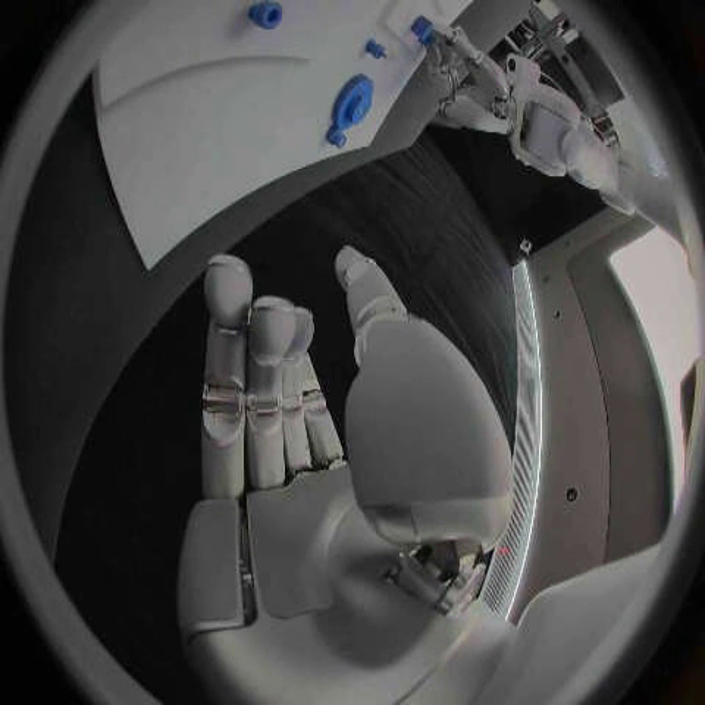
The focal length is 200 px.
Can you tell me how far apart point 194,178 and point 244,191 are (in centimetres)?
6.7

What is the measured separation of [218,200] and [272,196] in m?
0.098

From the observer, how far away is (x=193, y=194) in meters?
0.105

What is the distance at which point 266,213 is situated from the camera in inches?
9.22

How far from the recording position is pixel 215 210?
0.459 feet

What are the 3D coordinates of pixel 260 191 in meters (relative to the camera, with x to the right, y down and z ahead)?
(-0.101, -0.149, 0.189)

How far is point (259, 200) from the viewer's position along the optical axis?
0.199 meters

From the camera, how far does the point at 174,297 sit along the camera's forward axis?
0.163m

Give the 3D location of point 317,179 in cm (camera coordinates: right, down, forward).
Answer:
(-4.9, -23.2, 28.4)

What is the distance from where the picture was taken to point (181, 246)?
13.5 centimetres

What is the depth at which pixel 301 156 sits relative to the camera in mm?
190

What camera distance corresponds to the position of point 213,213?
140mm

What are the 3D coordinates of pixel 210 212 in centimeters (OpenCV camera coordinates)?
(-12.2, -10.0, 13.6)

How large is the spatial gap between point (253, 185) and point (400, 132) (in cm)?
47.0

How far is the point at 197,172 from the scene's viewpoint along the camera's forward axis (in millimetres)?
96
